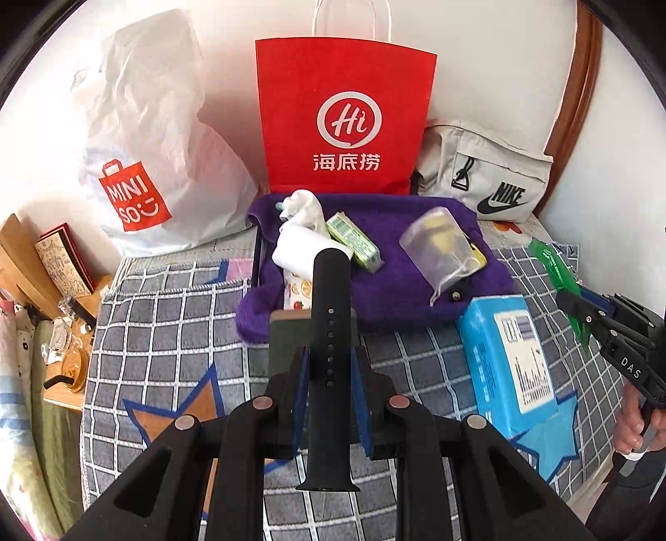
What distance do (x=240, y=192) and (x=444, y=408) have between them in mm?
371

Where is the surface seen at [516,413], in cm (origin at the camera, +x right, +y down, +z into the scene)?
(18.0, 11.9, 17.5)

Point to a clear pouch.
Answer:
[441, 246]

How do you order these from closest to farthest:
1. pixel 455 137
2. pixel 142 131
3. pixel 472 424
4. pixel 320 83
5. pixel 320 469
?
pixel 472 424 → pixel 320 469 → pixel 142 131 → pixel 320 83 → pixel 455 137

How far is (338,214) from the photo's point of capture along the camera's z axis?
0.31m

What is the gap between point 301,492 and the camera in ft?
0.59

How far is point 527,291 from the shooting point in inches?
12.61

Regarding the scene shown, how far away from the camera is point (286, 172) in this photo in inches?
13.24

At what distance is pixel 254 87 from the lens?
29.3 centimetres

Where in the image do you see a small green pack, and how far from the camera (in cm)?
(354, 241), 28.9 cm

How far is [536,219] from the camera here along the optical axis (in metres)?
0.48

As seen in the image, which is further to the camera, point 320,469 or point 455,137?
point 455,137

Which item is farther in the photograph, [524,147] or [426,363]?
[524,147]

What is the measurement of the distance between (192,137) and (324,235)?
0.19m

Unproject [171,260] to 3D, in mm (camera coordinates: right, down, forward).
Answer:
(-231, -42, 324)

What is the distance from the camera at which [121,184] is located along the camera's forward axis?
0.20m

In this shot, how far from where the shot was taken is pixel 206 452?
60 mm

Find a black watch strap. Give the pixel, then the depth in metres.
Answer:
(329, 333), 0.129 metres

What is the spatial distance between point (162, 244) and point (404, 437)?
1.223 feet

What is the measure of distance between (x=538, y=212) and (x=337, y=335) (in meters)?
0.80

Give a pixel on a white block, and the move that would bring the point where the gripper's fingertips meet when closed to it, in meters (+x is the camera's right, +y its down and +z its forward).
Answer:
(302, 256), offset (-0.029, -0.070, 0.145)
